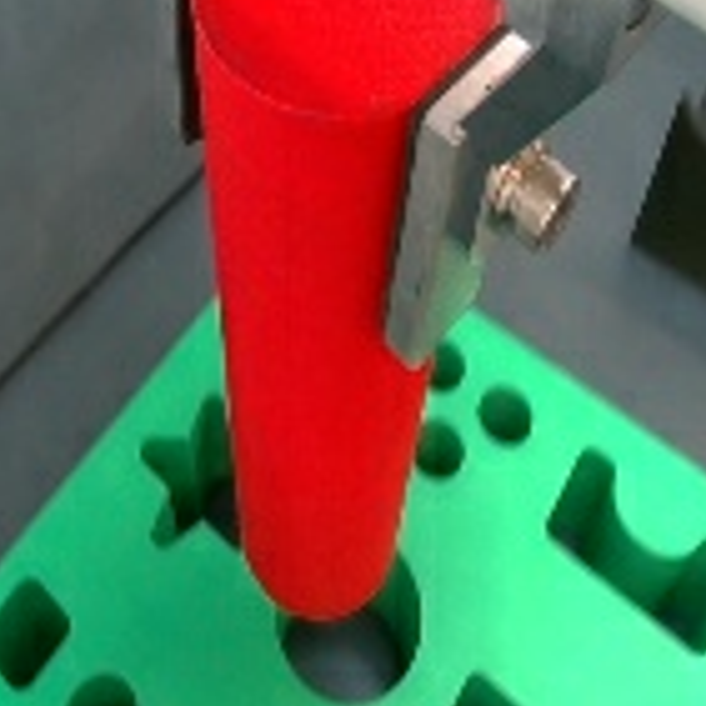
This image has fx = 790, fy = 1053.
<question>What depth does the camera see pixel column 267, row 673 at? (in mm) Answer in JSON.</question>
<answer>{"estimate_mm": 272}</answer>
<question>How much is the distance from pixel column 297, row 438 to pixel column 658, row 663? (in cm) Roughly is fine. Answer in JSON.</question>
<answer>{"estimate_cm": 18}</answer>
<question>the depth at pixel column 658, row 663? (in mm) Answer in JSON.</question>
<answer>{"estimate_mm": 285}</answer>
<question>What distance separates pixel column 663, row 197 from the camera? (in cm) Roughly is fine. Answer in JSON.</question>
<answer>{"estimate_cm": 42}</answer>
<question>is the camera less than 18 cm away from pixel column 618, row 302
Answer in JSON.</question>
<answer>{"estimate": false}</answer>
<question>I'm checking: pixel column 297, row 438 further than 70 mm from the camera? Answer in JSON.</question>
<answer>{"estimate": true}</answer>
